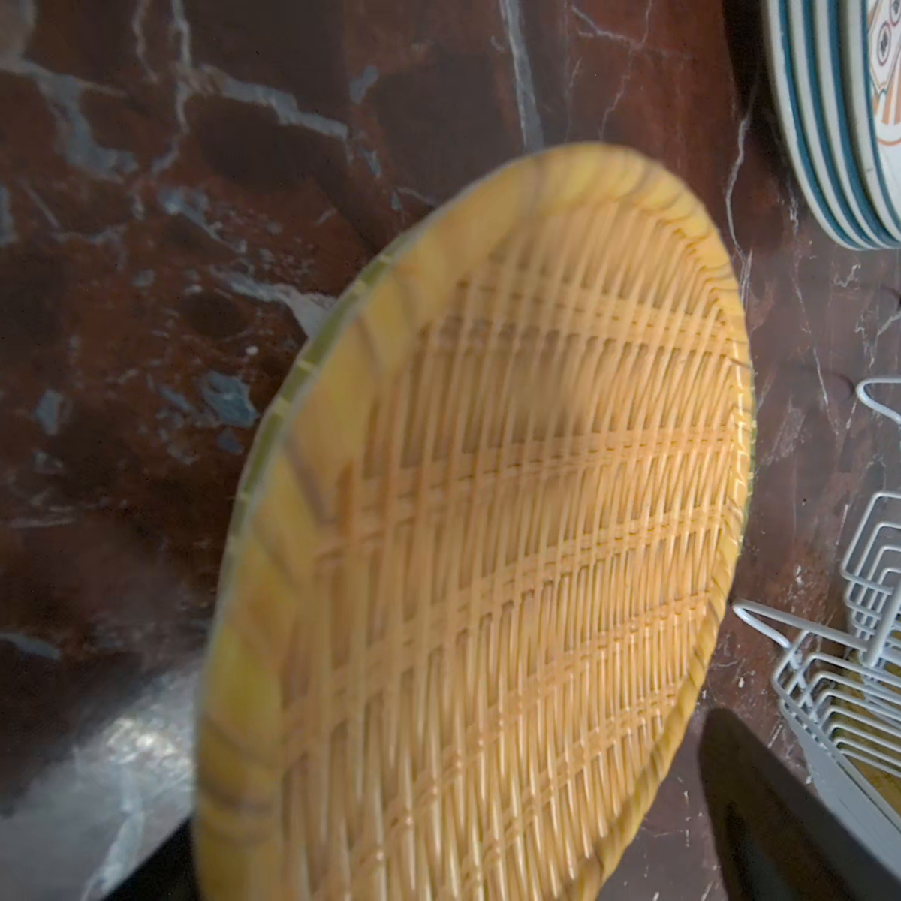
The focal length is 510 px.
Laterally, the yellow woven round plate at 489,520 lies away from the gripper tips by 0.5 centimetres to the left.
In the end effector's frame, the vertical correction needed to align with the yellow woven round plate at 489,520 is 2.3 centimetres up.
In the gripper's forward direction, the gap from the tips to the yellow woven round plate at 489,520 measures 3.3 centimetres.
